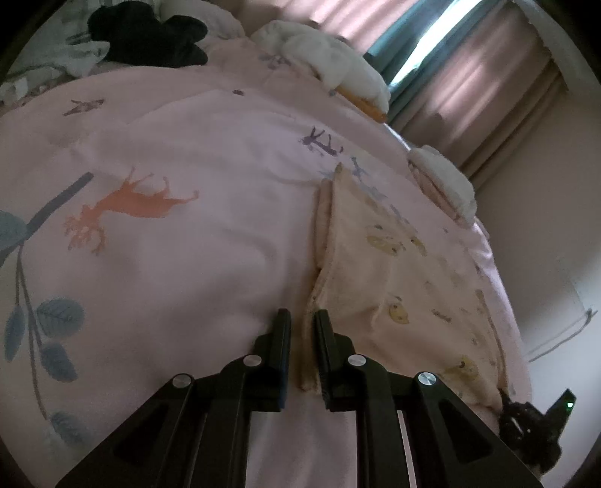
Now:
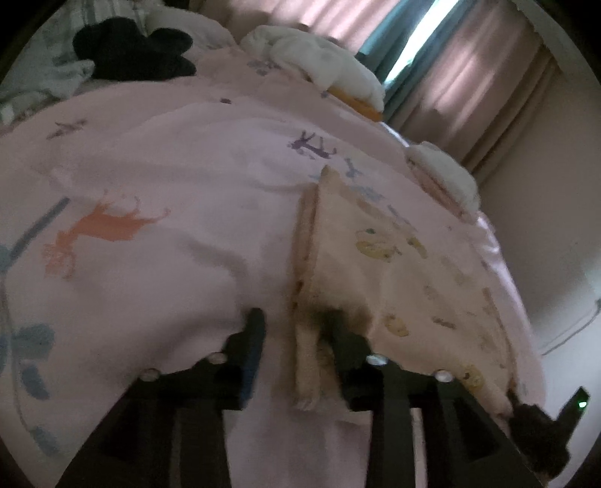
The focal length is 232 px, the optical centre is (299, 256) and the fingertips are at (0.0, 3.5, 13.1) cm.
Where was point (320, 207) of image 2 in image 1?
[335, 202]
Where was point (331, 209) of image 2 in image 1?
[343, 205]
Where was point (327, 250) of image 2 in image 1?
[341, 242]
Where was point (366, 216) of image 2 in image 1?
[374, 213]
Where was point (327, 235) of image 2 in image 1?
[341, 228]
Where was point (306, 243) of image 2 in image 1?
[324, 233]
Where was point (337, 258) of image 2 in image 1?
[350, 249]
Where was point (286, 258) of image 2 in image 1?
[304, 247]
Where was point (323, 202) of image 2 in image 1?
[337, 197]
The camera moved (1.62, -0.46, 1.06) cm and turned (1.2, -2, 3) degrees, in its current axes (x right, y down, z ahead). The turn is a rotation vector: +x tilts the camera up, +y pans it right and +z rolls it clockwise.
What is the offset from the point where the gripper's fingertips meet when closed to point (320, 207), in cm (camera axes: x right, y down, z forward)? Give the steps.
In image 1: (335, 202)
Lens distortion: small
Without the rotation = (335, 202) rotated by (-1.2, 2, -3) degrees = (340, 205)
Parallax in x = 340 - 320 = 20 px
Pixels from centre = 340 - 299 = 41 px
Depth = (focal length * move right - pixels from centre * move ahead) / parallax = (232 * 1.62 - 41 * 1.06) / 20 = (375.84 - 43.46) / 20 = 332.38 / 20 = 16.6 cm
Right of the camera = (x - centre x) * depth / focal length = (320 - 299) * 16.6 / 232 = 1.5 cm
Down from the camera = (y - centre y) * depth / focal length = (207 - 256) * 16.6 / 232 = -3.5 cm
Offset = (right, down, depth) - fingertips = (1.5, -3.5, 16.6) - (0.0, 3.5, 13.1) = (1.5, -7.0, 3.5) cm
Between the fingers? no
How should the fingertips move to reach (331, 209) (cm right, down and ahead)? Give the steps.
In image 1: (343, 205)
Lens distortion: small
Without the rotation = (343, 205) rotated by (-1.2, 2, -3) degrees = (349, 207)
Parallax in x = 349 - 331 = 18 px
Pixels from centre = 349 - 299 = 50 px
Depth = (focal length * move right - pixels from centre * move ahead) / parallax = (232 * 1.62 - 50 * 1.06) / 18 = (375.84 - 53) / 18 = 322.84 / 18 = 17.9 cm
Right of the camera = (x - centre x) * depth / focal length = (331 - 299) * 17.9 / 232 = 2.5 cm
Down from the camera = (y - centre y) * depth / focal length = (209 - 256) * 17.9 / 232 = -3.6 cm
Offset = (right, down, depth) - fingertips = (2.5, -3.6, 17.9) - (0.0, 3.5, 13.1) = (2.5, -7.1, 4.8) cm
Between the fingers? no
